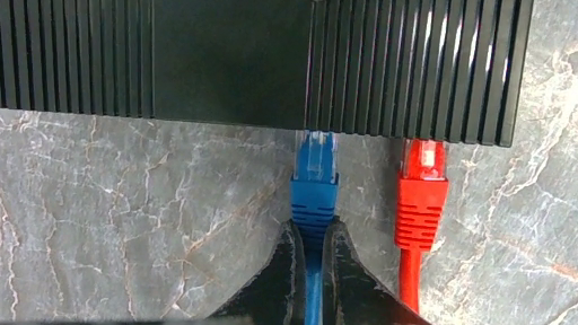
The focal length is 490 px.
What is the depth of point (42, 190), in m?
0.156
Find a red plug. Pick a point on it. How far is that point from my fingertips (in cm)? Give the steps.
Where the fingertips would meet: at (317, 234), depth: about 14.9 cm
Red plug: at (423, 185), depth: about 13.8 cm
Forward = object depth - fingertip depth = 13.8 - 14.9 = -1.1 cm
Right of the fingertips: about 3.0 cm
Down from the fingertips: about -1.5 cm
Total distance = sqrt(forward^2 + right^2 + down^2) = sqrt((-1.1)^2 + 3.0^2 + (-1.5)^2) = 3.5 cm
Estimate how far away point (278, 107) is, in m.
0.121
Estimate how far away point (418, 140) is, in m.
0.125
